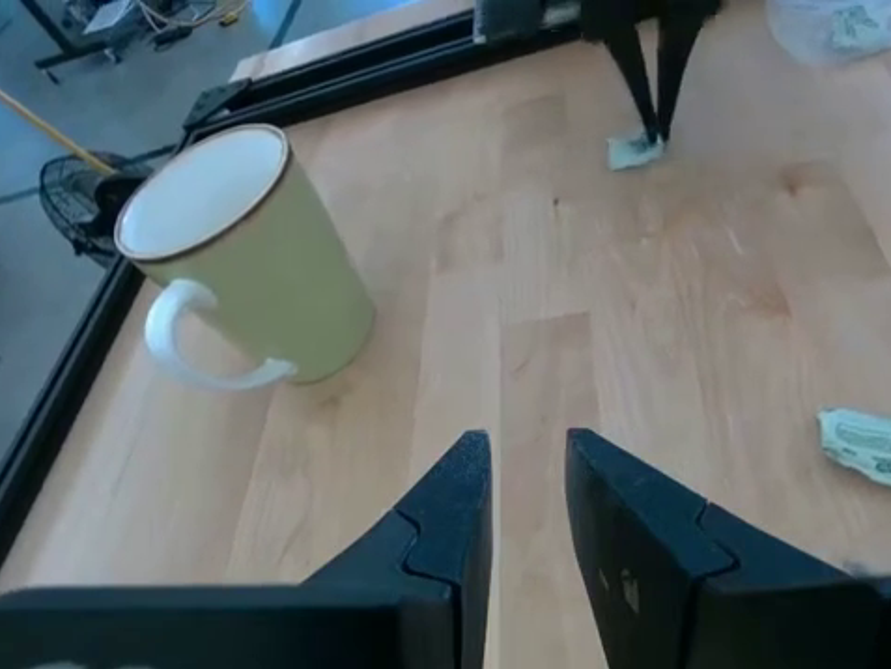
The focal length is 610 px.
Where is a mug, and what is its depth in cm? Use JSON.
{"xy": [226, 232], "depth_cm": 26.1}
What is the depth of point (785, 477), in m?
0.237
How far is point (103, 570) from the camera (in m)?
0.320
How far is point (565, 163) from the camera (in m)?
0.396
